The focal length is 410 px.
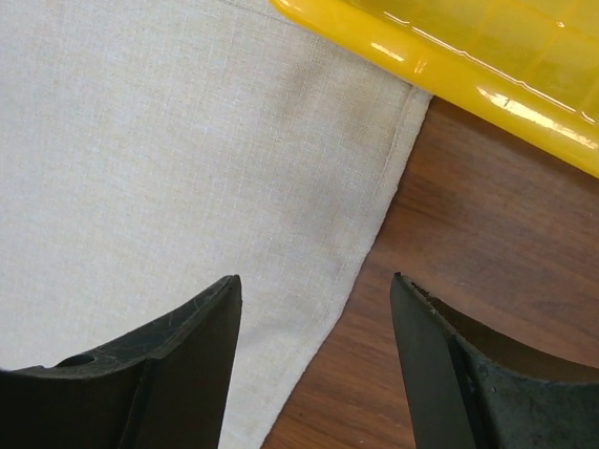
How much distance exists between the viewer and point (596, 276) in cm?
18.7

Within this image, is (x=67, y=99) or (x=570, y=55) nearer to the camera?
(x=570, y=55)

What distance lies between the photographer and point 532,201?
7.31 inches

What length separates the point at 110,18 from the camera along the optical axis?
0.21 meters

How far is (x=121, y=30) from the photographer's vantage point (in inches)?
8.44

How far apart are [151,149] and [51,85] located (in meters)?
0.07

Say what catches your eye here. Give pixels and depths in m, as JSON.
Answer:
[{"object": "napkin", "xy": [164, 133], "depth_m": 0.224}, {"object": "yellow tray", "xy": [447, 39], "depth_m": 0.175}]

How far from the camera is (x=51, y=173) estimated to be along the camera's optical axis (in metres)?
0.25

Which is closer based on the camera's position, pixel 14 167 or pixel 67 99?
pixel 67 99

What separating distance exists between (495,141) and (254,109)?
11.5cm

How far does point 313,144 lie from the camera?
0.675 feet

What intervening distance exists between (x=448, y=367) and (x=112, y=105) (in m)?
0.22

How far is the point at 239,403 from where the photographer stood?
0.860 feet

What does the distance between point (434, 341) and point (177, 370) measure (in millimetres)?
56

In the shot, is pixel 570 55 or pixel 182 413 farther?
pixel 570 55

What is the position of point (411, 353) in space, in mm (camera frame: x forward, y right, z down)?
(115, 32, 37)

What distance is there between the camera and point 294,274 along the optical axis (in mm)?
227

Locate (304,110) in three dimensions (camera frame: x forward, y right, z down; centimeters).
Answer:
(20.2, 0.3, -5.5)
